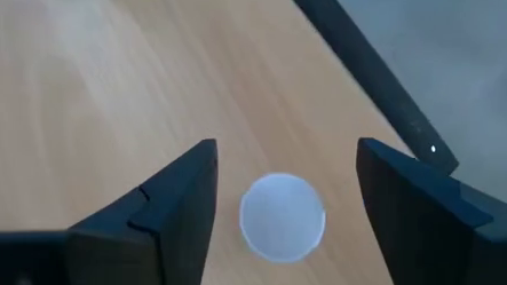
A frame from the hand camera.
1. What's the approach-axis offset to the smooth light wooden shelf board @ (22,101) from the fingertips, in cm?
That'd be 8.1 centimeters.
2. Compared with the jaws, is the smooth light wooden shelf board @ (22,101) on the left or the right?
Left for the smooth light wooden shelf board @ (22,101).
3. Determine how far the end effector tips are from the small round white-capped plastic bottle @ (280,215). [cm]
2.0 centimeters, roughly.
